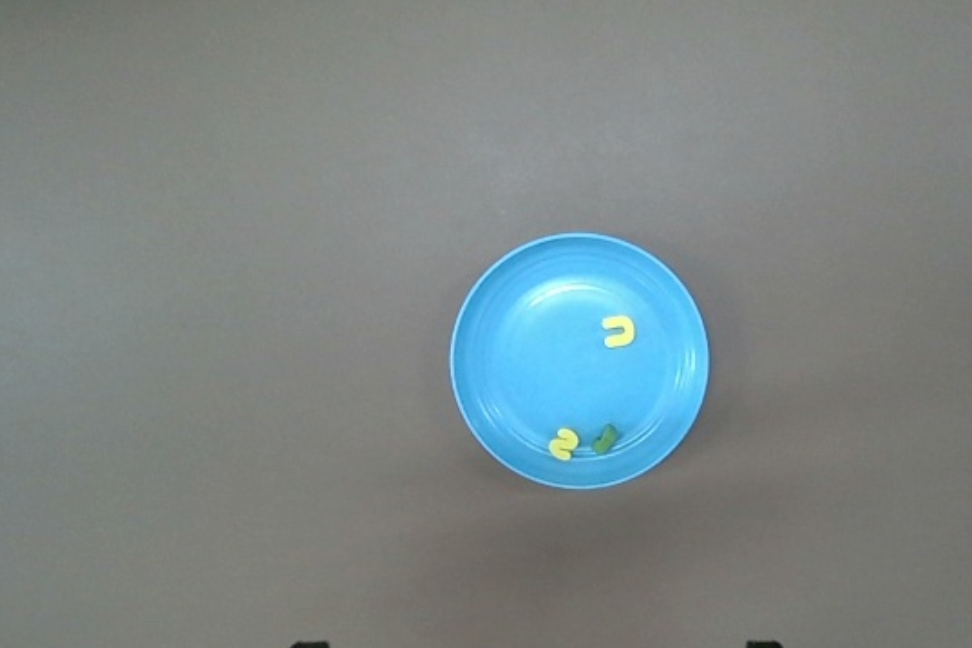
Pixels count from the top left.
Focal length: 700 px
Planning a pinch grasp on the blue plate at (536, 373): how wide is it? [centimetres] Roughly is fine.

About 20 centimeters.

